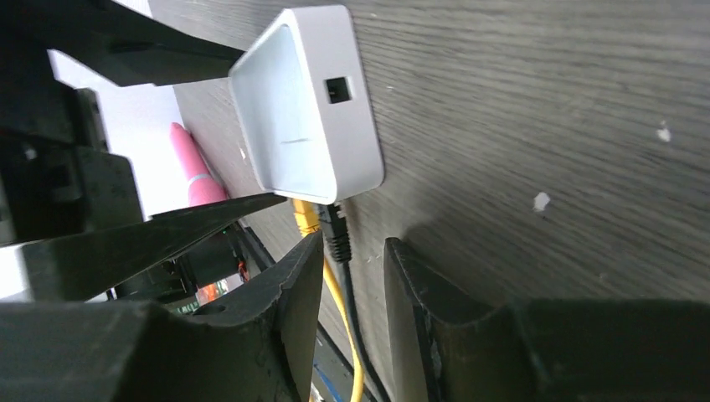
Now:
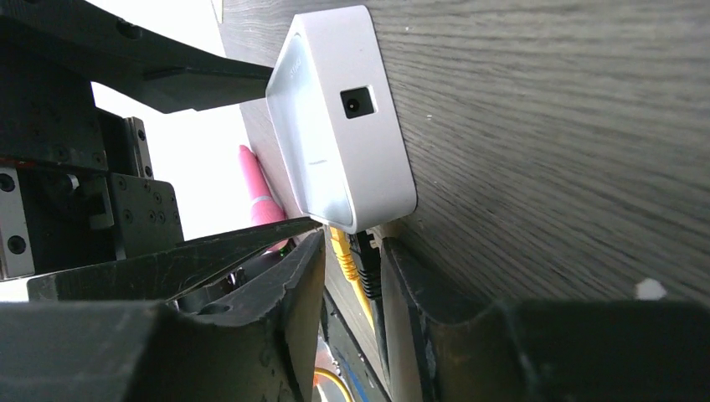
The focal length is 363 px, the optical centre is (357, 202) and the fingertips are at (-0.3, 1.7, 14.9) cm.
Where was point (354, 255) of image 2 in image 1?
[324, 225]
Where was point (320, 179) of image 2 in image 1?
[295, 157]
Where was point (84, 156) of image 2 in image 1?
[52, 127]
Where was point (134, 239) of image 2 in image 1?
[101, 211]
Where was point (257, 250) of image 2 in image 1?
[227, 223]
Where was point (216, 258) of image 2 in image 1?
[190, 229]
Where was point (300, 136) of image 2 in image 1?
[272, 116]
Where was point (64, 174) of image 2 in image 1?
[21, 145]
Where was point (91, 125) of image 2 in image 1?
[54, 94]
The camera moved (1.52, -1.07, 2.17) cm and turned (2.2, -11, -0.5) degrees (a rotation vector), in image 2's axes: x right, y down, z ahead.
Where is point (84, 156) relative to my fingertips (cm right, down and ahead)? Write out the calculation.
In image 1: (52, 127)
Lens distortion: small
With the camera's turn undone = (52, 127) rotated by (-2.2, 11, 0.5) degrees = (157, 148)
Disparity in x = 157 - 84 = 73 px
Pixels from centre = 157 - 357 = -200 px
Depth = (focal length * move right - pixels from centre * move ahead) / disparity = (363 * 1.52 - (-200) * 2.17) / 73 = (551.76 - (-434)) / 73 = 985.76 / 73 = 13.5 cm
Right of the camera = (x - centre x) * depth / focal length = (84 - 357) * 13.5 / 363 = -10.2 cm
Down from the camera = (y - centre y) * depth / focal length = (156 - 202) * 13.5 / 363 = -1.7 cm
Offset = (right, down, depth) - fingertips = (-10.2, -1.7, 13.5) - (-0.3, 1.7, 14.9) = (-9.9, -3.4, -1.4) cm
Would the fingertips close on that exact spot? no
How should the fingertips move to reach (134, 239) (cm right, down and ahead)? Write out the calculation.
In image 1: (101, 211)
Lens distortion: small
With the camera's turn undone = (101, 211) rotated by (-2.2, 11, 0.5) degrees = (194, 222)
Disparity in x = 194 - 134 = 60 px
Pixels from centre = 194 - 357 = -163 px
Depth = (focal length * move right - pixels from centre * move ahead) / disparity = (363 * 1.52 - (-163) * 2.17) / 60 = (551.76 - (-353.71)) / 60 = 905.47 / 60 = 15.1 cm
Right of the camera = (x - centre x) * depth / focal length = (134 - 357) * 15.1 / 363 = -9.3 cm
Down from the camera = (y - centre y) * depth / focal length = (239 - 202) * 15.1 / 363 = 1.5 cm
Offset = (right, down, depth) - fingertips = (-9.3, 1.5, 15.1) - (-0.3, 1.7, 14.9) = (-9.0, -0.2, 0.2) cm
Would the fingertips close on that exact spot? no
